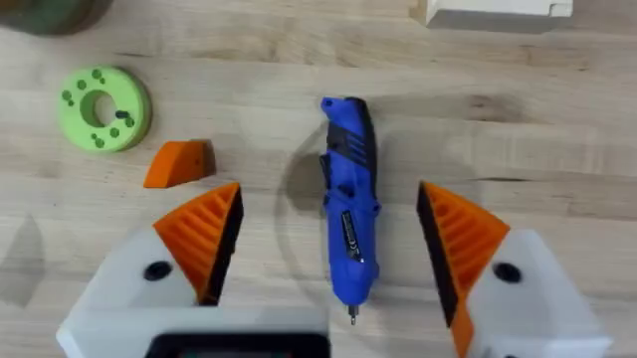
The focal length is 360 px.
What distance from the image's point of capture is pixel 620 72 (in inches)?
14.07

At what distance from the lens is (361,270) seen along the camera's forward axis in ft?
1.126

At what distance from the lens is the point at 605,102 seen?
360mm

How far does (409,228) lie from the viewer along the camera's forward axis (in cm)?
38.1

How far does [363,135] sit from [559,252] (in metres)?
0.240

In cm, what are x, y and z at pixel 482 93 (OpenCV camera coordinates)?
(16.0, -8.0, 36.5)

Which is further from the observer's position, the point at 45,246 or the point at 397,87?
the point at 45,246

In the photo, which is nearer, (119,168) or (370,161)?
(370,161)

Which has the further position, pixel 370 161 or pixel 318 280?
pixel 318 280

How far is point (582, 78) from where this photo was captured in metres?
0.359

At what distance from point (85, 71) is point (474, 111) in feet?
1.283

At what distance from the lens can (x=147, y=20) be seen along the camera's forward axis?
375 millimetres

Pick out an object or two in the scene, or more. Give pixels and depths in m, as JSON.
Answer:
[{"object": "blue screwdriver", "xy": [349, 208], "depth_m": 0.341}]

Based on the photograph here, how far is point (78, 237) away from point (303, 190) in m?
0.254

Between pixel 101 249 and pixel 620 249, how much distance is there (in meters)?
0.549

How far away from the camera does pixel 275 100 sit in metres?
0.376

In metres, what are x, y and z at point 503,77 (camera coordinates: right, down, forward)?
(0.180, -0.096, 0.363)

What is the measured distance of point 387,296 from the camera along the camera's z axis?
389 millimetres
